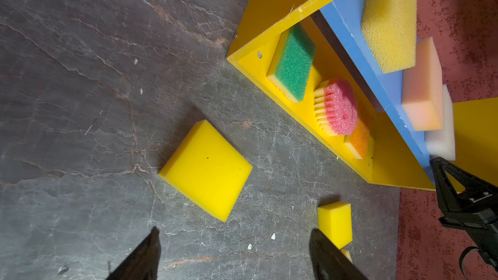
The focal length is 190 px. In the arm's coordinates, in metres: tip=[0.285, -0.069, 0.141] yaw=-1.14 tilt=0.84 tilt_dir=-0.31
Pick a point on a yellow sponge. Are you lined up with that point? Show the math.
Yellow sponge: at (206, 169)
Spot straight below the gripper: (156, 197)
Gap right in the image ≈ 0.041 m
Gap up in the image ≈ 0.026 m
Image right, in the arm's axes = (cos(yaw), sin(yaw)) = (cos(-1.14), sin(-1.14)) = (0.418, -0.909)
Image up, in the arm's axes = (-sin(yaw), cos(yaw)) = (0.909, 0.418)
Move = gap right · image right + gap up · image up = 0.041 · (0.418, -0.909) + 0.026 · (0.909, 0.418) = (0.041, -0.026) m
Target = tip + move = (0.285, -0.069) + (0.041, -0.026) = (0.326, -0.095) m
Distance to move = √(0.041² + (-0.026)²) = 0.049 m
Lined up (within 0.02 m)? 0.049 ≥ 0.02, so no
